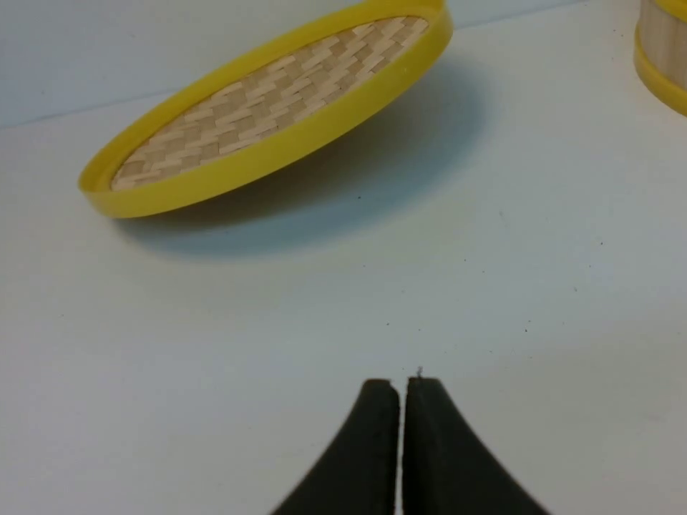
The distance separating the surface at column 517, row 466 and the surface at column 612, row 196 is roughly 175 mm.
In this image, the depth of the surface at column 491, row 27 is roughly 540 mm.
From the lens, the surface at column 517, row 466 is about 241 mm away.
